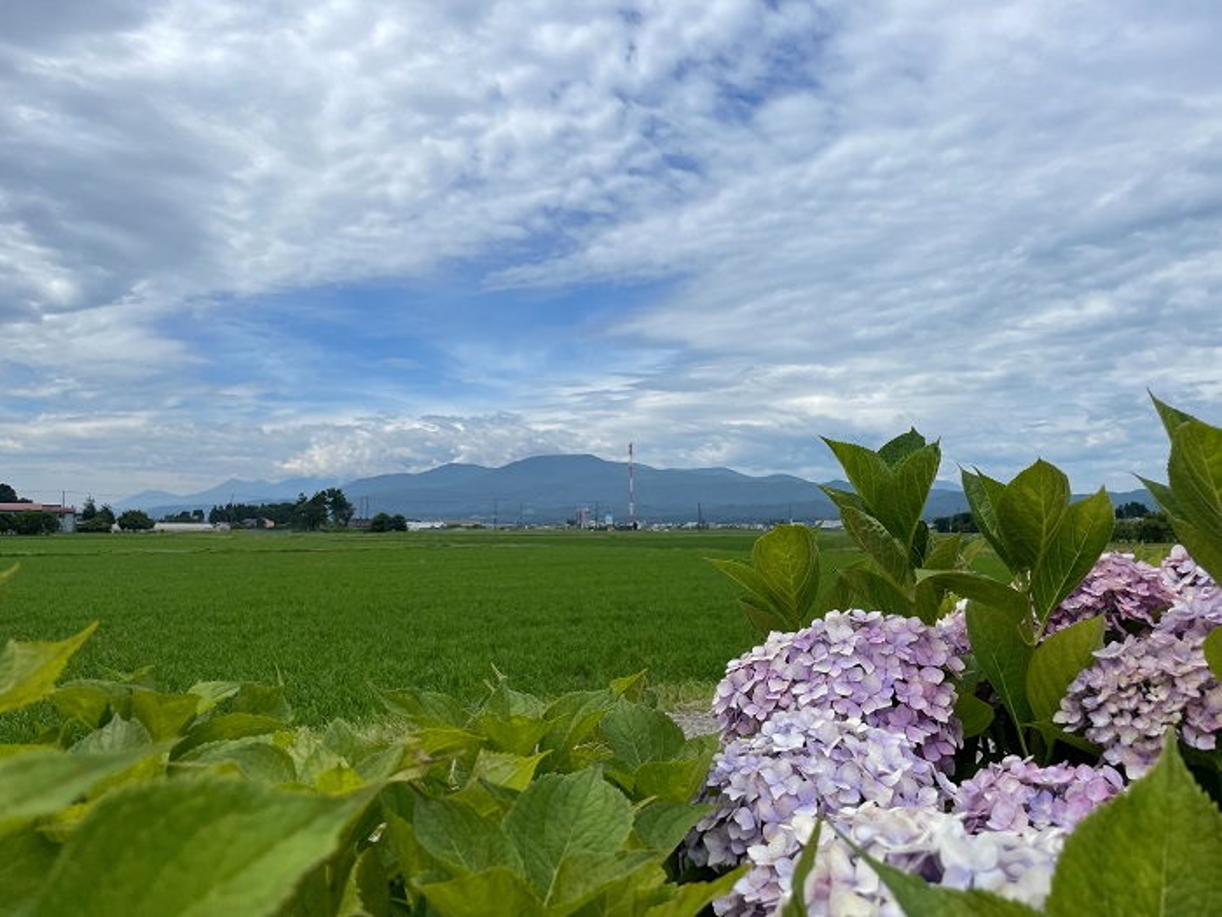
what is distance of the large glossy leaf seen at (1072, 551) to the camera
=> 108.7 cm
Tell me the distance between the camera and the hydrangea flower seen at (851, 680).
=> 101.5 cm
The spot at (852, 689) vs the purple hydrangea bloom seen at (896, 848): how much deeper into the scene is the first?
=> 31.4 cm
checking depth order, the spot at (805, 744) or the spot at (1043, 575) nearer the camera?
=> the spot at (805, 744)
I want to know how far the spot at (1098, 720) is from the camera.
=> 100.9 cm
